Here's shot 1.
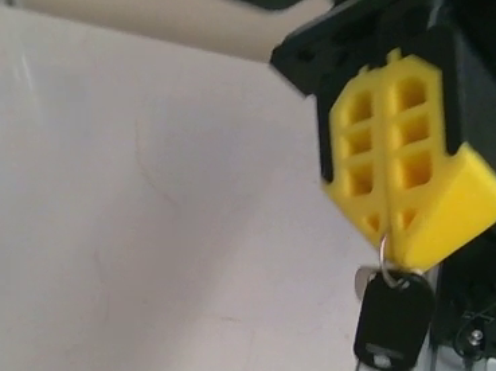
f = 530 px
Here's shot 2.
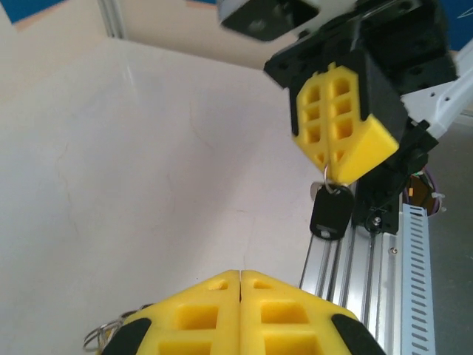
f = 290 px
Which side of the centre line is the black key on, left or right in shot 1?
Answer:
right
